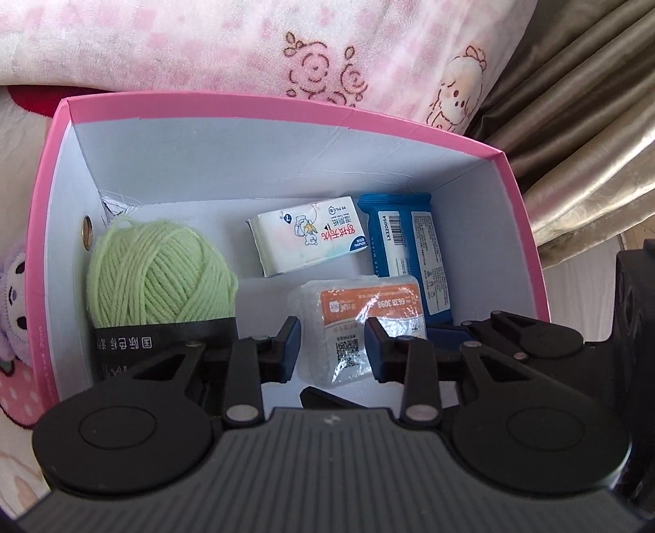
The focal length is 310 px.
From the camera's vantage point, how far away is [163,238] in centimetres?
11.8

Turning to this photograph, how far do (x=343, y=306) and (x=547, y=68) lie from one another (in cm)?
45.8

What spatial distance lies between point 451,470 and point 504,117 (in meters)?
0.480

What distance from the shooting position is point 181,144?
12.7 centimetres

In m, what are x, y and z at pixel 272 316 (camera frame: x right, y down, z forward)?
(-0.039, 0.043, 0.200)

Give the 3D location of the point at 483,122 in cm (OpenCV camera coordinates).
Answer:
(23.9, -20.2, 40.3)

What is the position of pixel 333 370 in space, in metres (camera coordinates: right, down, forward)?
(0.002, 0.058, 0.142)

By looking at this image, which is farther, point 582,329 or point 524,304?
point 582,329

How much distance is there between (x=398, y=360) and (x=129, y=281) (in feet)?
0.353

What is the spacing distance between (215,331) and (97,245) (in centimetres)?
6.8

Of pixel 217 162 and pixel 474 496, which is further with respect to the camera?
pixel 217 162

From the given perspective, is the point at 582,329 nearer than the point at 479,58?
No

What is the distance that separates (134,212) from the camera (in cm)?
17.1

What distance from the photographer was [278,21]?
16.7 centimetres

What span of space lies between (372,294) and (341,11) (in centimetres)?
20.4

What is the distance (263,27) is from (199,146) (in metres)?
0.111

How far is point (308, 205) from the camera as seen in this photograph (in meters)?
0.212

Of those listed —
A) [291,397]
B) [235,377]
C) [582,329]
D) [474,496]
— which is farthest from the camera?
[582,329]

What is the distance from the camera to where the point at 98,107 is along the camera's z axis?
8.2cm

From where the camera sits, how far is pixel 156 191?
0.165 m

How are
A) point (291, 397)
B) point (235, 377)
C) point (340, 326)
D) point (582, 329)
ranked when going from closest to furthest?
1. point (235, 377)
2. point (340, 326)
3. point (291, 397)
4. point (582, 329)

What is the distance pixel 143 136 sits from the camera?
11.1 cm

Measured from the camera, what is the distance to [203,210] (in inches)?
7.67
